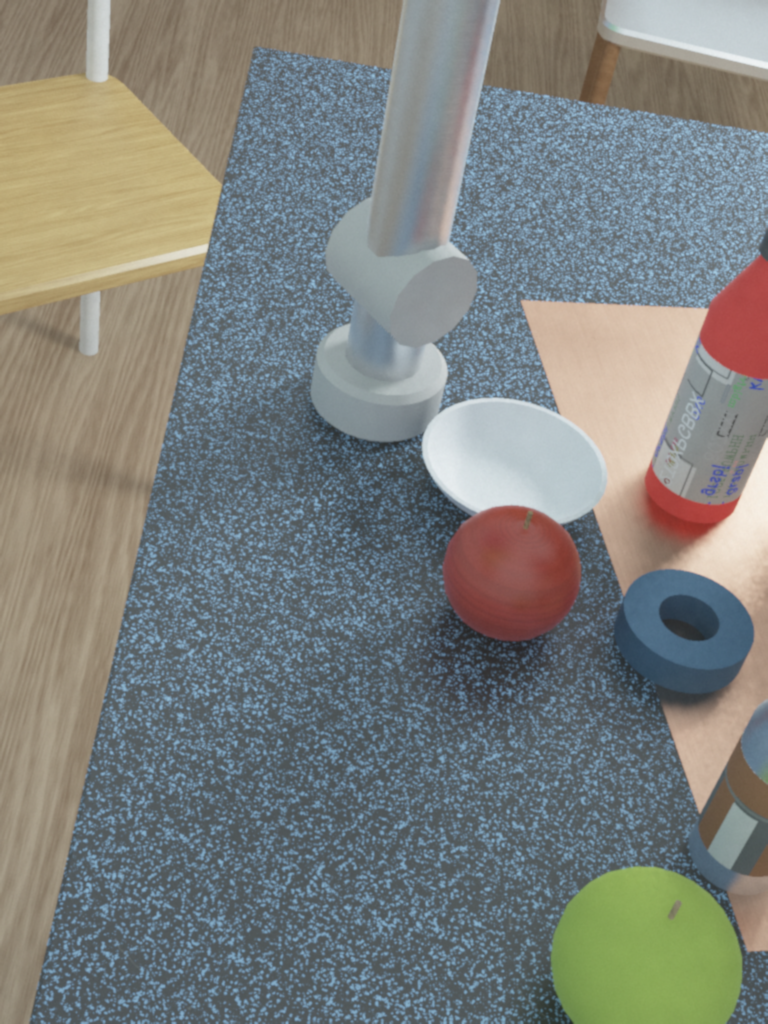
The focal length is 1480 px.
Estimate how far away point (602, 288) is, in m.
1.003
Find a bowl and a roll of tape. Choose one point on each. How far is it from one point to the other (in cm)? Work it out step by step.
Bowl: at (514, 459), depth ≈ 85.2 cm
Roll of tape: at (676, 652), depth ≈ 74.1 cm
Offset in the image plane ≈ 12.3 cm
Depth offset = 85.2 − 74.1 = 11.1 cm
Total distance = √(offset in the image plane² + depth offset²) = √(12.3² + 11.1²) = 16.6 cm
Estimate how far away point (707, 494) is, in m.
0.829
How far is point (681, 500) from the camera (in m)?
0.837
